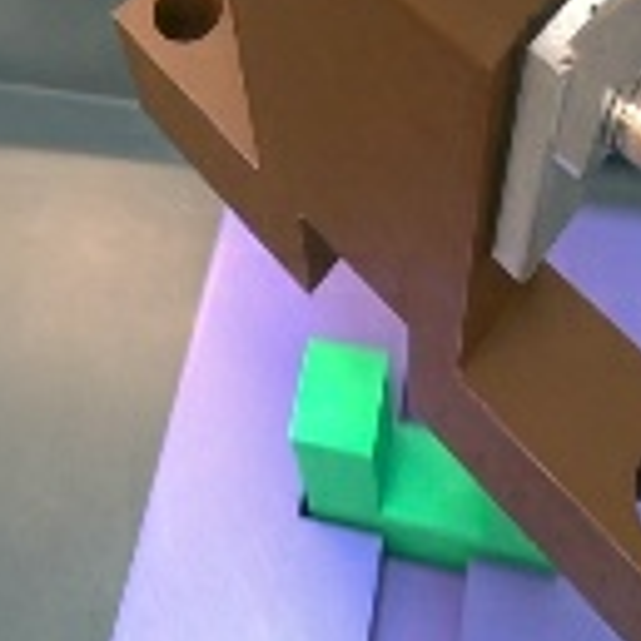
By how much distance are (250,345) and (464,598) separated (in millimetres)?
123

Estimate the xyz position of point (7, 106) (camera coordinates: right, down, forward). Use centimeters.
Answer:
(-19.9, -10.2, 49.4)

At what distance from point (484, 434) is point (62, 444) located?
289mm

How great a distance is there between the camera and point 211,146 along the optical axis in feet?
0.656

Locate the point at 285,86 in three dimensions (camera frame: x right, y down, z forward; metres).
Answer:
(-0.007, -0.034, 0.147)

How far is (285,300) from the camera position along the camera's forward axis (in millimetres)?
356

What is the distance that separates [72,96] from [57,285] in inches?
4.20

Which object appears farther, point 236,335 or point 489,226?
point 236,335

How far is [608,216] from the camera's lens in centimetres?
35.3

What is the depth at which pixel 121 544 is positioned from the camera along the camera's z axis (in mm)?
378

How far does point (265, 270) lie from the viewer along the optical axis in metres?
0.363

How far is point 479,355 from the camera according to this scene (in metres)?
0.163

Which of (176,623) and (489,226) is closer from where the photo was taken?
(489,226)

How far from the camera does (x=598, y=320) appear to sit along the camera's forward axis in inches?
6.46

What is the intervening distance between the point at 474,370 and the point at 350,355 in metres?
0.122

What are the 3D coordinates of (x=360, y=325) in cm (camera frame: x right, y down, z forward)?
(1.8, 0.1, 34.7)

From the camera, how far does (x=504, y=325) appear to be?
0.165 meters

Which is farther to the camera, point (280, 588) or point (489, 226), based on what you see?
point (280, 588)

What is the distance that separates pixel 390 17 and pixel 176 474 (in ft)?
0.807

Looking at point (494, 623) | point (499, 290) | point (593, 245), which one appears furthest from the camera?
point (593, 245)

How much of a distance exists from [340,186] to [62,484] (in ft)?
0.935

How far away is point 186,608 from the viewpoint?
12.20 inches

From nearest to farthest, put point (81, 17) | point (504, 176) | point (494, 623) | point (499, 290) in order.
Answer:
point (504, 176) < point (499, 290) < point (494, 623) < point (81, 17)
